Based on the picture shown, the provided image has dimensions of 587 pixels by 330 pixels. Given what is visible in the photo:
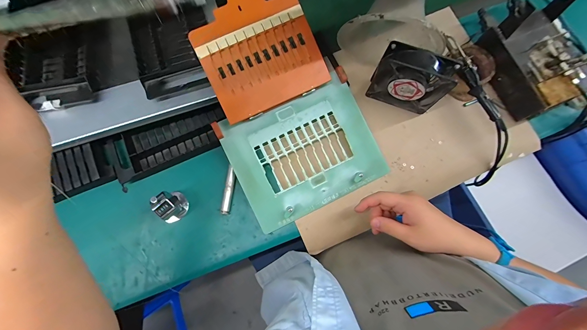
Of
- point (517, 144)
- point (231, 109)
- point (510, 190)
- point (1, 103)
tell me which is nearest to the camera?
point (1, 103)

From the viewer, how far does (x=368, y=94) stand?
1.658ft

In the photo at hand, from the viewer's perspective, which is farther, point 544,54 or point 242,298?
point 242,298

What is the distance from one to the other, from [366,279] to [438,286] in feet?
0.267

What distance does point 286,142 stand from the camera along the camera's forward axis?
46.7 centimetres

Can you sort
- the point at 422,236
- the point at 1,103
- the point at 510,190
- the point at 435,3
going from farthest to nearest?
the point at 510,190, the point at 435,3, the point at 422,236, the point at 1,103

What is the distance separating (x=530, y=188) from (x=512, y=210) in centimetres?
13.6

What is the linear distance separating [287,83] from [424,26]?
0.221 metres

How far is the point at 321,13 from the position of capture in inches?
26.63

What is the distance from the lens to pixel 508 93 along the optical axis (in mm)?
478

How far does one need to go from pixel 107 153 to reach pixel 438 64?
601mm

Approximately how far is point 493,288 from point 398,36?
1.378ft

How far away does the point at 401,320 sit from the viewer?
0.240m

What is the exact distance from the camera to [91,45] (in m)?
0.454

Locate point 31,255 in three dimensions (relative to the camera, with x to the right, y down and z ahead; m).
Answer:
(-0.225, 0.078, 0.217)

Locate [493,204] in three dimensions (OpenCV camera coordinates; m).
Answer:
(0.894, 0.177, 1.129)

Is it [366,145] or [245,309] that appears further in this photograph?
[245,309]

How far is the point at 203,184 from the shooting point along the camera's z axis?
482mm

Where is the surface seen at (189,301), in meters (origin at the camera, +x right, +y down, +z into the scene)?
(-0.426, 0.561, 1.037)

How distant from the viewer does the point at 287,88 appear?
0.447 meters

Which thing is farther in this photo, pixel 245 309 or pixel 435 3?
pixel 245 309

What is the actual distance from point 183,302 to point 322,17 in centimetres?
114.2

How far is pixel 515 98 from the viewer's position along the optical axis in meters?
0.469
